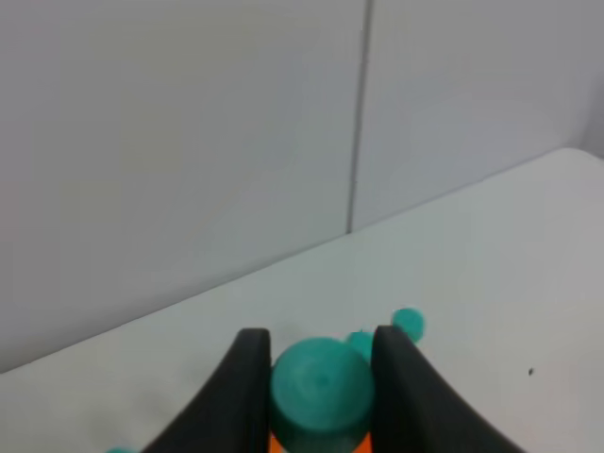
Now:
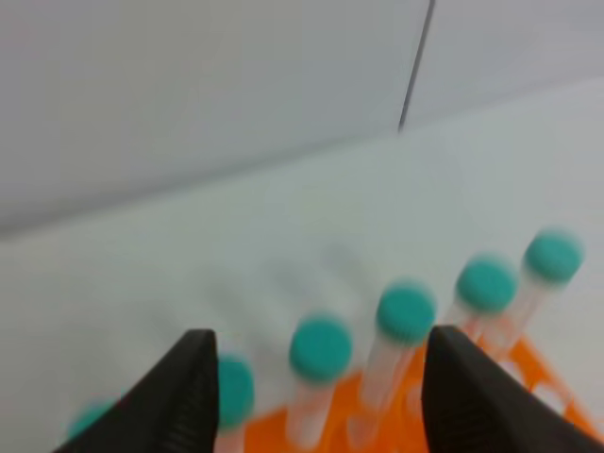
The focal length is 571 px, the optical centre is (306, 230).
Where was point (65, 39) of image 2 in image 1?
[97, 231]
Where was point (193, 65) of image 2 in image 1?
[187, 230]
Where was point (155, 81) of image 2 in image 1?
[161, 245]
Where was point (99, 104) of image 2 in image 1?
[122, 267]
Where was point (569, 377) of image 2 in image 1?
hidden
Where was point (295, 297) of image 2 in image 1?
hidden
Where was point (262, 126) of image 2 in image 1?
[244, 261]
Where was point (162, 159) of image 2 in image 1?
[171, 297]
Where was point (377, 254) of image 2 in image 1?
hidden
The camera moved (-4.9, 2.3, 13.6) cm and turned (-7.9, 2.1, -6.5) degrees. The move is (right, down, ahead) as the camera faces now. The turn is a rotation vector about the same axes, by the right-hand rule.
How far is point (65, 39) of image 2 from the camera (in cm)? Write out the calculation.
In image 1: (97, 231)
Lens distortion: small
With the camera's turn undone = (97, 231) rotated by (7.9, -2.1, 6.5) degrees = (76, 126)
Disparity in y = 126 - 39 = 87 px
Pixels from centre = 126 - 230 = -104 px
Depth = (focal length * move down - pixels from centre * move ahead) / disparity = (571 * 2.3 - (-104) * 13.6) / 87 = (1313.3 - (-1414.4)) / 87 = 2727.7 / 87 = 31.4 cm
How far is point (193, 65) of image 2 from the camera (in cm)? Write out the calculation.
In image 1: (187, 230)
Lens distortion: small
With the camera's turn undone = (187, 230) rotated by (7.9, -2.1, 6.5) degrees = (169, 136)
Disparity in y = 136 - 65 = 71 px
Pixels from centre = 136 - 230 = -94 px
Depth = (focal length * move down - pixels from centre * move ahead) / disparity = (571 * 2.3 - (-94) * 13.6) / 71 = (1313.3 - (-1278.4)) / 71 = 2591.7 / 71 = 36.5 cm
